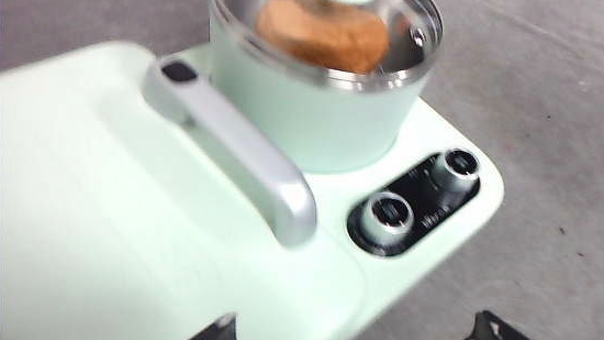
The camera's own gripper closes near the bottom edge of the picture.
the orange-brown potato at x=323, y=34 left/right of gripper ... left
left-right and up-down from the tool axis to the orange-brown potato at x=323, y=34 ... left 2.3 cm and up 6.3 cm
